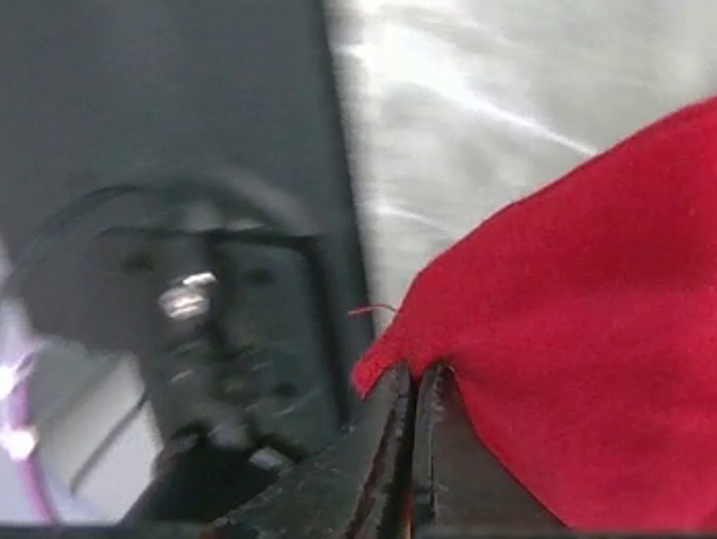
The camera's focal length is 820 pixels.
depth at point x=90, y=71: 222 mm
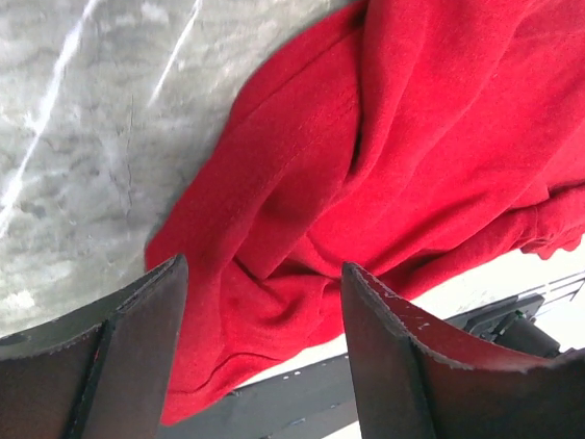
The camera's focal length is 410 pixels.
depth at point x=4, y=252: 142 mm
